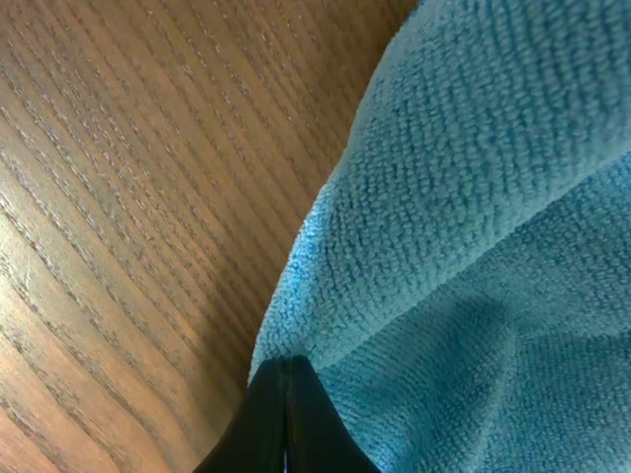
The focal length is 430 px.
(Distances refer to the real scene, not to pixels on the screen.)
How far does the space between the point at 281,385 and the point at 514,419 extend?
0.075m

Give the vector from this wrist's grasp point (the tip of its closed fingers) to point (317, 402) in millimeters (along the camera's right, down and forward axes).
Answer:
(9, -6, -23)

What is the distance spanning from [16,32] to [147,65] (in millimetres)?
29

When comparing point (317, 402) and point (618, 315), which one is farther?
point (618, 315)

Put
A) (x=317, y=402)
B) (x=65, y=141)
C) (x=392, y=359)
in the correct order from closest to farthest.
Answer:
(x=317, y=402)
(x=65, y=141)
(x=392, y=359)

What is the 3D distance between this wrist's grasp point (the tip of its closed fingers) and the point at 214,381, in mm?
29

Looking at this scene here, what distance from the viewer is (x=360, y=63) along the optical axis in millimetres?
118

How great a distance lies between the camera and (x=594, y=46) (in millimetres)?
73

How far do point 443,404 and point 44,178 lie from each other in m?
0.117

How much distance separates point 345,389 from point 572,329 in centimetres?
6.0

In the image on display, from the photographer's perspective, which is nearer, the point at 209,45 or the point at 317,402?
the point at 317,402

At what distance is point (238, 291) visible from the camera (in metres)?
0.114

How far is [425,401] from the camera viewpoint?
0.390ft

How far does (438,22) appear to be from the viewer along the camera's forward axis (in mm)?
82

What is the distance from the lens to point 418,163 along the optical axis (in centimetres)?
8.5

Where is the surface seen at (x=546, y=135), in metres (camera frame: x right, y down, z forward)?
(0.041, -0.018, 0.079)

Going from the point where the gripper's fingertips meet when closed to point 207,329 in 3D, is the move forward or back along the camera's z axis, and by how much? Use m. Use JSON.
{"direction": "forward", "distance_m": 0.018}

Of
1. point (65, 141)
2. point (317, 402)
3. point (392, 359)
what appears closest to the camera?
point (317, 402)

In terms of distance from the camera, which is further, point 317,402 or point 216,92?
point 216,92

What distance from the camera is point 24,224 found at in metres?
0.094

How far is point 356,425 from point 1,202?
10.4 cm

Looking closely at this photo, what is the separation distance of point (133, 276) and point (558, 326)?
11.0 cm

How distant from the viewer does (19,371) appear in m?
0.098

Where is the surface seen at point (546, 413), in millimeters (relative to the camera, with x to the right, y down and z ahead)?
(60, 46, 117)

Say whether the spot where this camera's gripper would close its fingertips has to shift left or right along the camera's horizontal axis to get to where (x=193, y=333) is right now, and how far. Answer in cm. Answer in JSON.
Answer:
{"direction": "left", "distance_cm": 2.4}

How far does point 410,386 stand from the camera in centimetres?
11.9

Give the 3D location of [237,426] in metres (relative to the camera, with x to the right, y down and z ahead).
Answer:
(-0.012, 0.029, 0.064)
